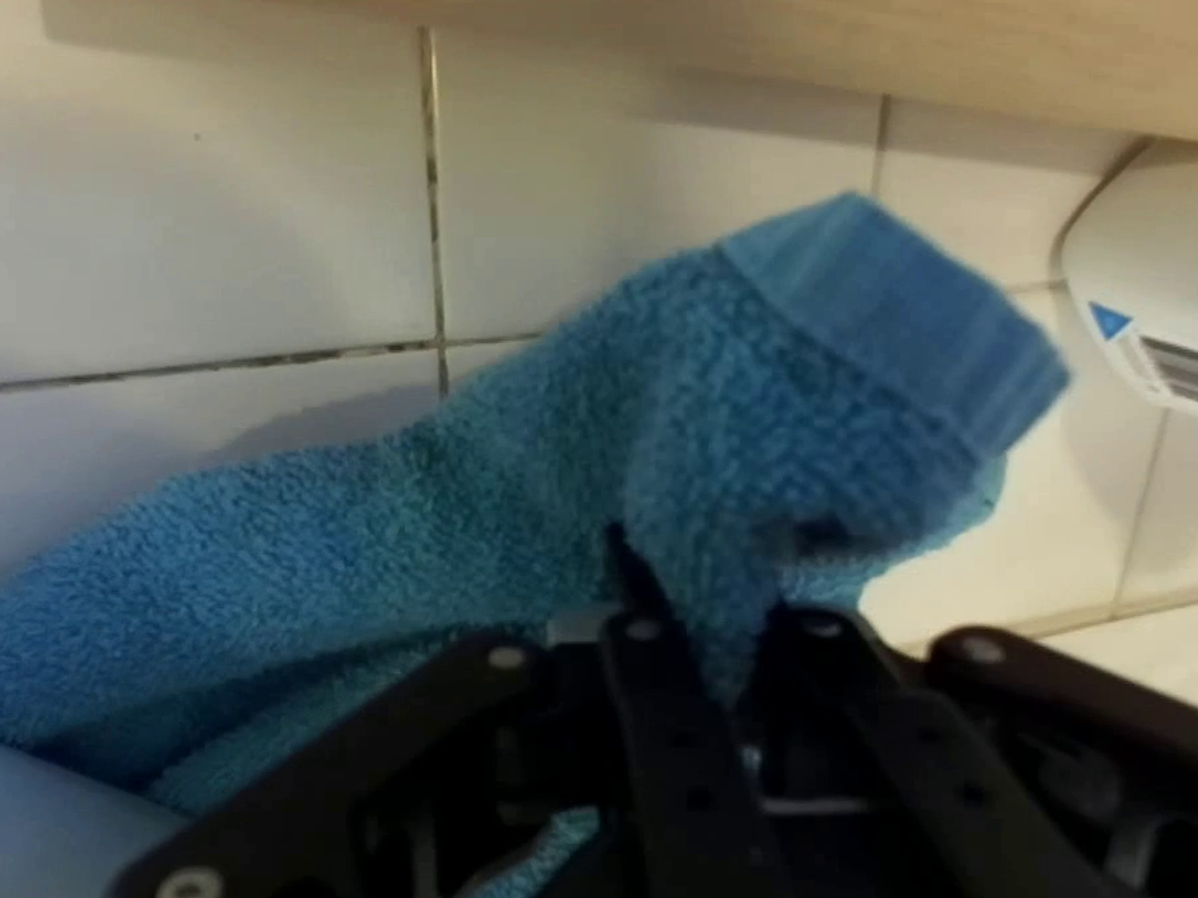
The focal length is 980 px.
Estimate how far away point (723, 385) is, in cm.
14.2
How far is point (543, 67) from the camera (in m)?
0.211
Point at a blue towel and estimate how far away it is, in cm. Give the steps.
Position in the image: (389, 540)
Opposite edges: (62, 764), (1039, 328)
Apparent size = √((1039 - 62)² + (764 - 328)²) = 1070 px
Physical size ≈ 20.8 cm
Depth = focal length · physical size / apparent size = 980 · 20.8 / 1070 = 19.1 cm
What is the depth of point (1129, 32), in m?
0.181
